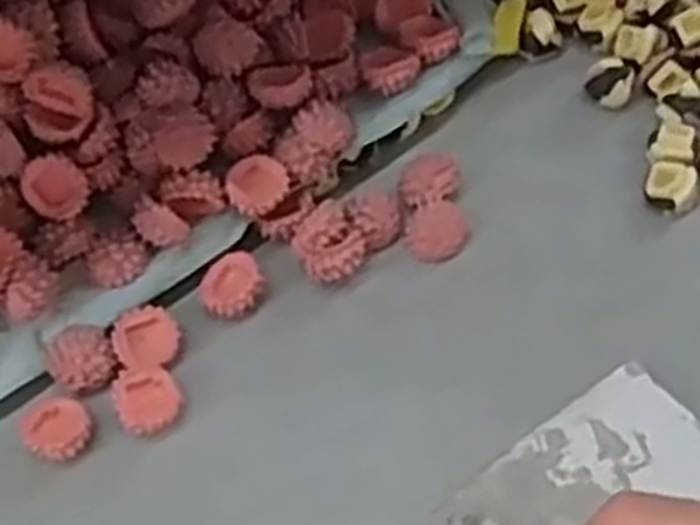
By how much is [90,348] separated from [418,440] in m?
0.102

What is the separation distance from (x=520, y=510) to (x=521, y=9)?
6.71 inches

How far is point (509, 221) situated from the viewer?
1.148 feet

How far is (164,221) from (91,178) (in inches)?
1.10

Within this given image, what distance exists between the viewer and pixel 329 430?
0.321 meters

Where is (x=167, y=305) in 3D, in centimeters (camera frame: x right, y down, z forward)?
(-5.7, 1.3, 34.8)

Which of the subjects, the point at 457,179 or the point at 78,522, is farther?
the point at 457,179

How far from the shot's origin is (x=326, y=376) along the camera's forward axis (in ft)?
1.080

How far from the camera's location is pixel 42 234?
33.8cm

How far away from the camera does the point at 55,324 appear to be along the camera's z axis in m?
0.338

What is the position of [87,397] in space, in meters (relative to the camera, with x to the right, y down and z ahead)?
(-0.079, 0.041, 0.335)

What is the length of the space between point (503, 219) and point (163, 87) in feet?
0.375

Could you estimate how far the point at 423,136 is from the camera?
372 millimetres

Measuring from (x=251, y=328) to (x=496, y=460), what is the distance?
8.6 cm

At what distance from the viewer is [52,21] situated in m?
0.346

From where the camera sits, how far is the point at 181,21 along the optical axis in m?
0.355

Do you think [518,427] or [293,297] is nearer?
[518,427]

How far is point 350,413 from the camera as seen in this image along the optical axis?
322 millimetres

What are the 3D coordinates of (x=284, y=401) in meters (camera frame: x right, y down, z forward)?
(-0.019, 0.041, 0.326)

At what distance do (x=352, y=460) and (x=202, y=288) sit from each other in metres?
0.074
